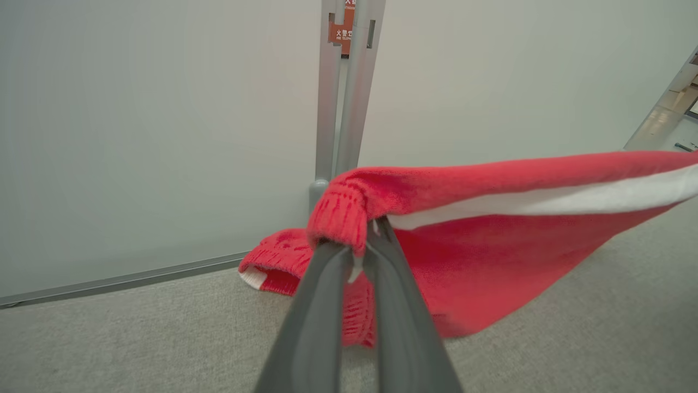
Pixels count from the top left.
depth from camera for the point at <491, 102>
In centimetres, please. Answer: It's about 47.9 centimetres away.
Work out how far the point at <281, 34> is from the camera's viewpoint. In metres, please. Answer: Around 0.326 metres.
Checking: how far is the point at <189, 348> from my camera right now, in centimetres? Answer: It's 14.3 centimetres away.
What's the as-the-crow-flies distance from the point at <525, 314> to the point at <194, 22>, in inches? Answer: I get 16.6 inches.
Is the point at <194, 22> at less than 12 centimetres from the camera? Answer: No.
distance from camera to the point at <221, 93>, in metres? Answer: 0.345 metres, roughly.
